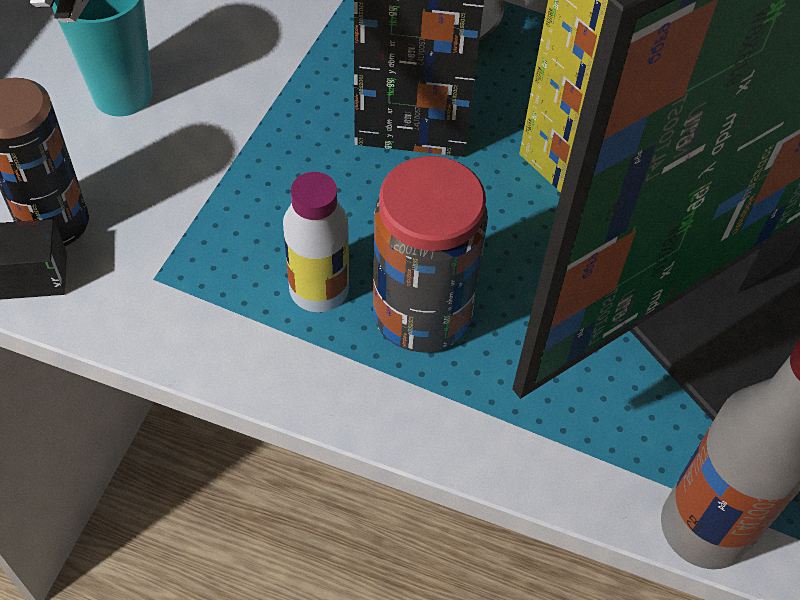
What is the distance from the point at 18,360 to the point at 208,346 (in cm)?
52.2

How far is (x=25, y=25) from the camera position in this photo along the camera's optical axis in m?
0.958

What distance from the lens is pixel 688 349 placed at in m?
0.793

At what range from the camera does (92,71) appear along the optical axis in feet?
2.817

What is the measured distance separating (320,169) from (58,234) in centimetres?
20.7

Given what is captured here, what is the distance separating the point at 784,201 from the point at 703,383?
15.0cm

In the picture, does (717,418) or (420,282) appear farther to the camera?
(420,282)

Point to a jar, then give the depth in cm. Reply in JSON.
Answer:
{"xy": [427, 252], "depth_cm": 69.2}

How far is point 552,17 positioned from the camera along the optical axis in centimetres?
76.7

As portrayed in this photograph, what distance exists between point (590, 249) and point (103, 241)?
0.424m

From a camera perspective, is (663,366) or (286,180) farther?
(286,180)

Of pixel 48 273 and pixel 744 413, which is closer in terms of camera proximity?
pixel 744 413

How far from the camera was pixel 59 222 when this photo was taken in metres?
0.808

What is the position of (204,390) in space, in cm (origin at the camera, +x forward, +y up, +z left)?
(77.5, -6.3, 13.6)

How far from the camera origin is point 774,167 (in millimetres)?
634

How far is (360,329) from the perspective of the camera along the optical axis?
0.805 m

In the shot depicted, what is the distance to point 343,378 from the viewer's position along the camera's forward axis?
30.83 inches

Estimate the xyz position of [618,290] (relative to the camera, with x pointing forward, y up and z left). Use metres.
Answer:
(0.631, 0.005, -0.123)
